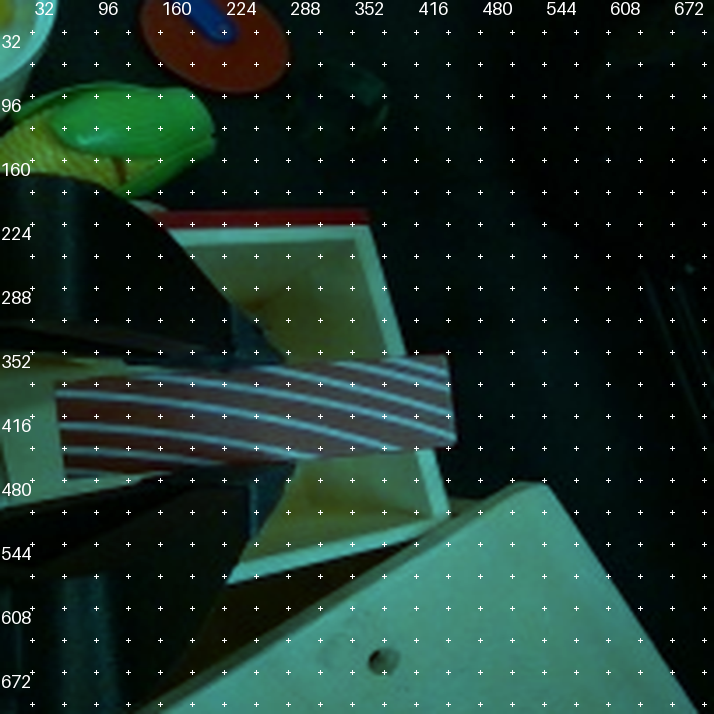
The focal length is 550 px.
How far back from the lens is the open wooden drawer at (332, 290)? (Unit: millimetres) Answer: Roughly 233 millimeters from the viewpoint.
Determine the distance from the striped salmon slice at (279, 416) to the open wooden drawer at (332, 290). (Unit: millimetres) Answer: Close to 111 millimeters.
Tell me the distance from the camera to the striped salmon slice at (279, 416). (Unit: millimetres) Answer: Roughly 130 millimeters from the viewpoint.
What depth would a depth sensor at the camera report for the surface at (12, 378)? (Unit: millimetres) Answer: Roughly 233 millimeters from the viewpoint.
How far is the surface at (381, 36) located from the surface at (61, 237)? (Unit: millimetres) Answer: Around 331 millimeters.
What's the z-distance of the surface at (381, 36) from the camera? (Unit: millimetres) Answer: The camera is 346 millimeters from the surface at (381, 36).
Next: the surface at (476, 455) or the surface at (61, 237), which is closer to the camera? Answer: Closer: the surface at (61, 237)
